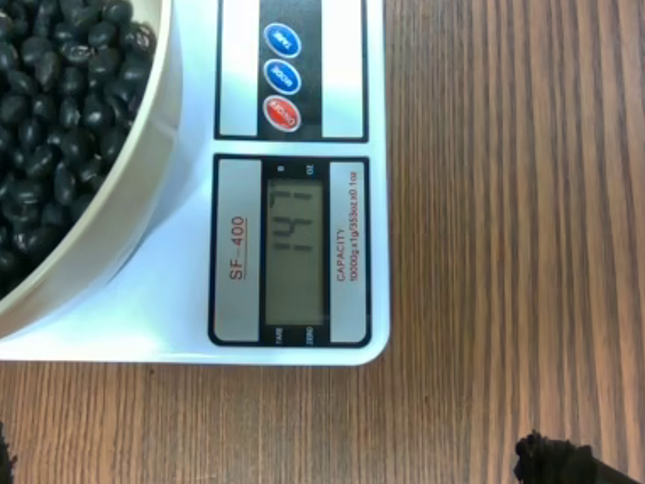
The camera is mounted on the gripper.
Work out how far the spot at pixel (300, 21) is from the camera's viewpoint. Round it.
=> 21 cm
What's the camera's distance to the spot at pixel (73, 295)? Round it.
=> 13 cm
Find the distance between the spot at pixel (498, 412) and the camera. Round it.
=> 20 cm
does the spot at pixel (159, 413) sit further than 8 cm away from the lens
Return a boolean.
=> true
